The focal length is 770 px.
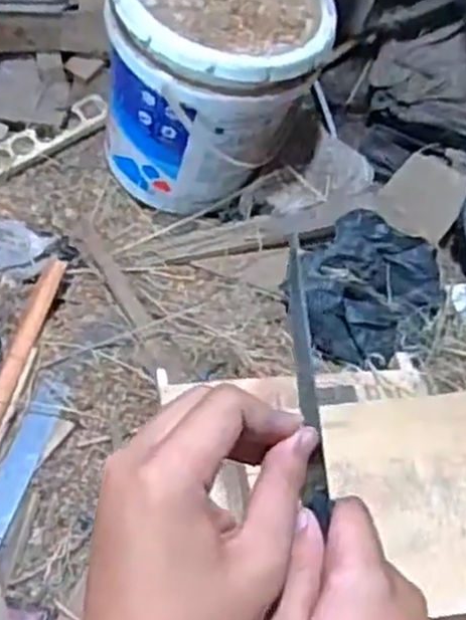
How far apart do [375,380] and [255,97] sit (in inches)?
16.40

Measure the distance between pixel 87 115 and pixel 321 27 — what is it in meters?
0.441

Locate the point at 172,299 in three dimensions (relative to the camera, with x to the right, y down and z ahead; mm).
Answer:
(-88, -15, 1118)

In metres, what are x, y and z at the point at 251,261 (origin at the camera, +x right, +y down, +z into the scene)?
(0.027, -0.073, 1.164)

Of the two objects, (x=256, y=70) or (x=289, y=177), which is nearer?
(x=256, y=70)

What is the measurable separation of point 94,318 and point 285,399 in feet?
1.275

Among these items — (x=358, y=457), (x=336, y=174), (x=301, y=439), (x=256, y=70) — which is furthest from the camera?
(x=336, y=174)

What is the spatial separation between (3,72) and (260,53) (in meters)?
0.566

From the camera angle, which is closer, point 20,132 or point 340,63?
point 20,132

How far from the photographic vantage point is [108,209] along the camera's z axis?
1.220 meters

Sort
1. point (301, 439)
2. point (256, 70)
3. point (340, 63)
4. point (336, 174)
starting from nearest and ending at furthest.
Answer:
point (301, 439) < point (256, 70) < point (336, 174) < point (340, 63)

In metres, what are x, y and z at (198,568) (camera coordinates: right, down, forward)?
(-0.013, 0.099, 0.302)

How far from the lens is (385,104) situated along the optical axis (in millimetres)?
1333

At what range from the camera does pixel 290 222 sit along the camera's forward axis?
118.8 cm

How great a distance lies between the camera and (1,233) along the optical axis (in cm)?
112.3

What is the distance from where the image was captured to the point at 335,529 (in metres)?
0.353

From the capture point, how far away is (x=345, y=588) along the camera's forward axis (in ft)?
1.087

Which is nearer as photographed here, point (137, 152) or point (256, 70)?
point (256, 70)

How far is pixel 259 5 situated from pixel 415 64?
1.438 feet

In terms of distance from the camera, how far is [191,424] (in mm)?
317

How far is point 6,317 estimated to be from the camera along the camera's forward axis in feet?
3.390

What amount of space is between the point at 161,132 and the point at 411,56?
1.793ft

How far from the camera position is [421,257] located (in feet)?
3.705
